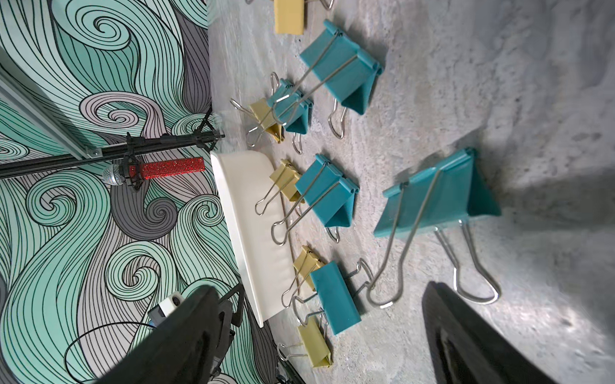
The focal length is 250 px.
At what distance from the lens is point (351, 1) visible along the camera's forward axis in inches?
4.92

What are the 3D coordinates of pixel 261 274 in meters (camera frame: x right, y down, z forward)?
(-0.052, 0.089, 0.285)

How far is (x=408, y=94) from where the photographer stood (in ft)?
0.353

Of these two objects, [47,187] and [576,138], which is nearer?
[576,138]

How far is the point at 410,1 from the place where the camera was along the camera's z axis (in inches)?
3.85

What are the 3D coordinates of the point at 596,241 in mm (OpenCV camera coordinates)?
(81, 13, 65)

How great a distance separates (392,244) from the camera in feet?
0.453

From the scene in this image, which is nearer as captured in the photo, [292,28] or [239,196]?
[292,28]

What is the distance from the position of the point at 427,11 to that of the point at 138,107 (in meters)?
0.812

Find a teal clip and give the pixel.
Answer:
(436, 198)

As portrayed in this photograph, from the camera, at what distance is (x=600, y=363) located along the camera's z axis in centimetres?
7.1

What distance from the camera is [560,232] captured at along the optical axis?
0.236ft

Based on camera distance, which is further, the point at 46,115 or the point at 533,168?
the point at 46,115

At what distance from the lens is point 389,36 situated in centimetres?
11.0

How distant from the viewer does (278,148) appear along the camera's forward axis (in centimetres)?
24.6

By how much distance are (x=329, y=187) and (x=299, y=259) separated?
0.347 ft

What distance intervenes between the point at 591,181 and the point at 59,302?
105.4 centimetres

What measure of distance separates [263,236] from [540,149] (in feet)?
0.825
